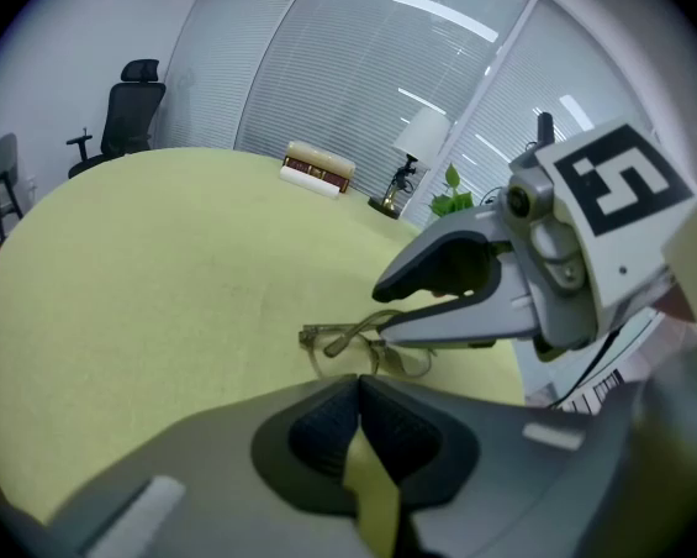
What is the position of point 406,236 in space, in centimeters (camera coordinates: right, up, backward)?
(16.6, 12.3, -51.2)

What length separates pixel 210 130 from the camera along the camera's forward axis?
33.70 inches

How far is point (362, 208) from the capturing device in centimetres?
54.5

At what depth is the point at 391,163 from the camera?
77.8 cm

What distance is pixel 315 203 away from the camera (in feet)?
1.308

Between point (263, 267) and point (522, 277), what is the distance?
0.213 m

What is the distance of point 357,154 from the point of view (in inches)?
31.28

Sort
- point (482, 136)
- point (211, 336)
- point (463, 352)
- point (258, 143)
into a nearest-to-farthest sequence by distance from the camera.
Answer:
point (211, 336) → point (463, 352) → point (482, 136) → point (258, 143)

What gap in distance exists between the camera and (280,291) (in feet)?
0.557

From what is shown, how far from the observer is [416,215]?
876 mm

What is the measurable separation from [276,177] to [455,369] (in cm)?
55.4

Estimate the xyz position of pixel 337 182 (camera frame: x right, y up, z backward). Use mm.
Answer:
(-37, 318, -568)

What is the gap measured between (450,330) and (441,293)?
0.242 feet

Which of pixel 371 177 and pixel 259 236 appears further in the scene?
pixel 371 177

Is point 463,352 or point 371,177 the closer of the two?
point 463,352

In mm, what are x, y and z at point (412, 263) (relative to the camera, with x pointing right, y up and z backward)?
(50, 12, -139)

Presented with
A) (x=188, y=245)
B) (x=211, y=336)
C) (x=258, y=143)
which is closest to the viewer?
(x=211, y=336)

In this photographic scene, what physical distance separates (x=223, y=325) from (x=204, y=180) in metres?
0.319

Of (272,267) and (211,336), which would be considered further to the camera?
(272,267)

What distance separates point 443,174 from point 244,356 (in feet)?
3.215

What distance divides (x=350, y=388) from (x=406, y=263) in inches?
3.87

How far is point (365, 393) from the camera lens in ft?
0.313

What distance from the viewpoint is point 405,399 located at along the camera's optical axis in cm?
6.8
